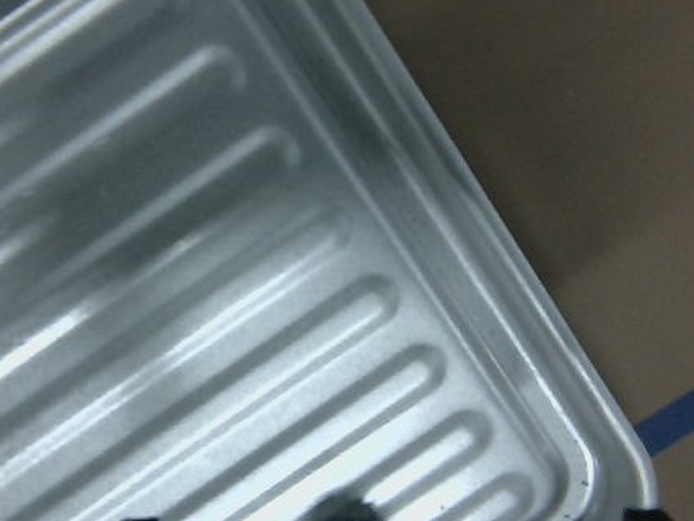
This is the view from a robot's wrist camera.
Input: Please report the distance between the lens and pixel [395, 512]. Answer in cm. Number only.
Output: 18.4
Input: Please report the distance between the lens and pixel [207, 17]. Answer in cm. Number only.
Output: 15.7
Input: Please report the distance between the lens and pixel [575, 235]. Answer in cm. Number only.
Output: 17.9
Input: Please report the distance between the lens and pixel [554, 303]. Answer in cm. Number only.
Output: 18.1
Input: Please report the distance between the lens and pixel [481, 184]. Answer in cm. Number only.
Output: 17.4
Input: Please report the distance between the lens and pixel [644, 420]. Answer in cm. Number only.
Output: 19.0
